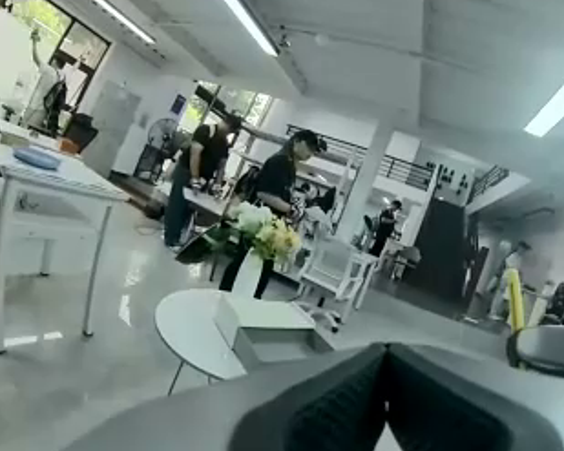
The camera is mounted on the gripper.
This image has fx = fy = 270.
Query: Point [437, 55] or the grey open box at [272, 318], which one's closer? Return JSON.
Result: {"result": "grey open box at [272, 318]"}
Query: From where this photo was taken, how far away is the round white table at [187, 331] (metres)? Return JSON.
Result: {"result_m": 0.71}
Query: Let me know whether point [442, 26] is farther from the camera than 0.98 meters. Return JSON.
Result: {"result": true}
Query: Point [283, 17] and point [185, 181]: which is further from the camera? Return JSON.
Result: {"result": "point [185, 181]"}
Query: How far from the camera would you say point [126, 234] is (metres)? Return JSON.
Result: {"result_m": 3.39}
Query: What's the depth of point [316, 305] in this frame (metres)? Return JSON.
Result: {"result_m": 2.90}
